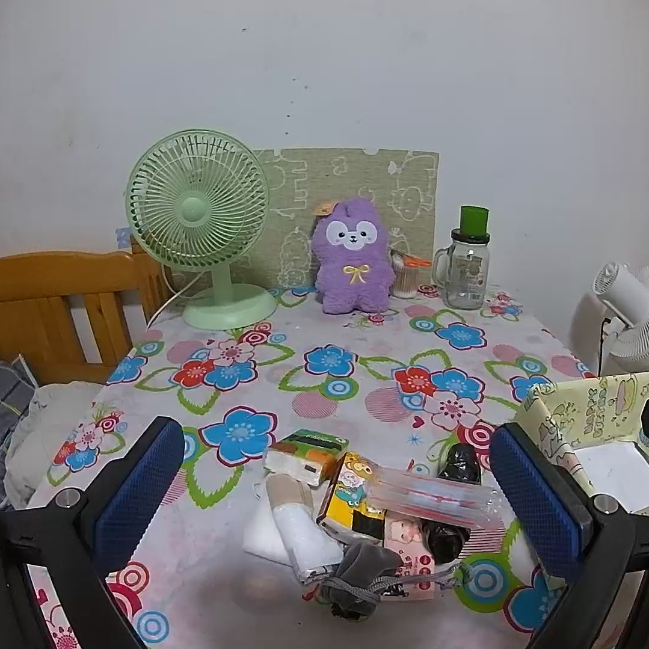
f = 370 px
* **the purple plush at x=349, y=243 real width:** 12.7 centimeters
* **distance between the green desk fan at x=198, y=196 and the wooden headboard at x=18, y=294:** 66.5 centimeters
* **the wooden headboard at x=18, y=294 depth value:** 68.6 centimeters
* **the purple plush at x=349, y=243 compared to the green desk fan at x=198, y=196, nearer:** The green desk fan
